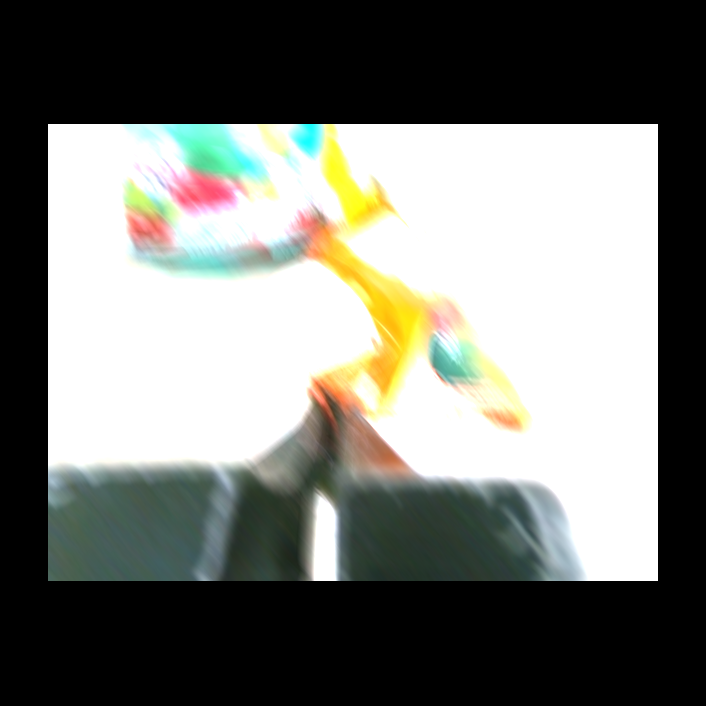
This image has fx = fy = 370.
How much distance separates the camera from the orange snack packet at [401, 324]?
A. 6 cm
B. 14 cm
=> B.
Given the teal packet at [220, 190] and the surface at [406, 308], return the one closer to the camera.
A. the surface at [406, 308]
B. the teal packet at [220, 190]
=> A.
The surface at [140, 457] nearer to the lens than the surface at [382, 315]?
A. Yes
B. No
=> B.
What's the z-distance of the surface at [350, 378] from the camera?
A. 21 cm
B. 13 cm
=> B.
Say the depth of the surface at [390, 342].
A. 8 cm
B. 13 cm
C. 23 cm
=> B.
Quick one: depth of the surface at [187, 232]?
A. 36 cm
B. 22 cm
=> B.
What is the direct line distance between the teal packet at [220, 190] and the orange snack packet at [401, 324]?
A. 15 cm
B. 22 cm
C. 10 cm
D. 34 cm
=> A.
